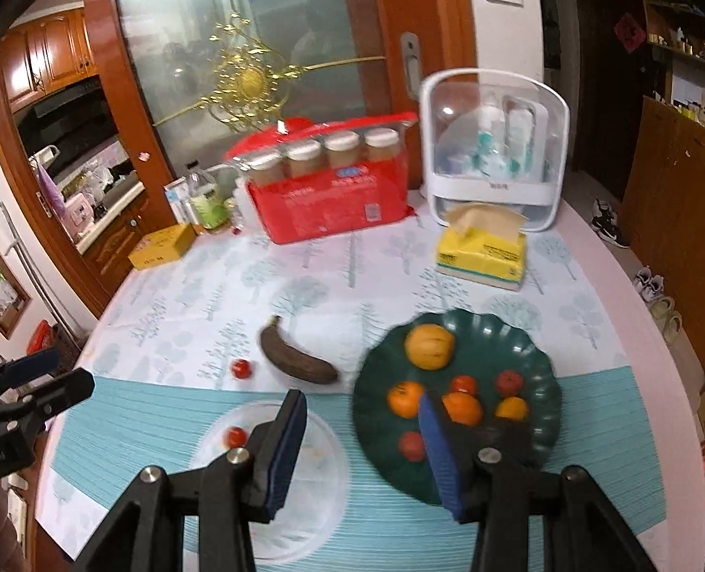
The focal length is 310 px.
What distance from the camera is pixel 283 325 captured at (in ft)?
1.436

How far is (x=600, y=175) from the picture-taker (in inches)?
80.92

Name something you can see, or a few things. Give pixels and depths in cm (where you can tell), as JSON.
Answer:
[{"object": "table", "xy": [610, 284], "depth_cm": 38.0}, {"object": "green dish", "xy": [460, 323], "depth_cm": 36.0}, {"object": "clear plate", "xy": [310, 512]}]

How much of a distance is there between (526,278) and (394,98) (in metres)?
0.450

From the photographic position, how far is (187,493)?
57 mm

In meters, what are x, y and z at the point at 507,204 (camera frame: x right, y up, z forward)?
(0.265, 0.148, 0.468)

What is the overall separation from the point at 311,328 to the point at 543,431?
324mm

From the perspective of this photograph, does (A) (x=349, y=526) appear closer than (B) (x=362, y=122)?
Yes

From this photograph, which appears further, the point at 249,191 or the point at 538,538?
the point at 249,191

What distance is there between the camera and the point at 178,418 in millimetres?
343

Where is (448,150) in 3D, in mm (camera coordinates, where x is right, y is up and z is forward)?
(162, 237, 469)

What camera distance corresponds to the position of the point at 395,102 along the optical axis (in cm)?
56.6

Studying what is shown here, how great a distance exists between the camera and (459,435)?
0.082 metres

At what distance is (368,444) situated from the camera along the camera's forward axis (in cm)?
27.0

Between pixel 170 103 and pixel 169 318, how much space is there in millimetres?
537

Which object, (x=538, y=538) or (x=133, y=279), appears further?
(x=133, y=279)

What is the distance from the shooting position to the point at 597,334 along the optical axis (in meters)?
0.324

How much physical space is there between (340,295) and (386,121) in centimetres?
29.7
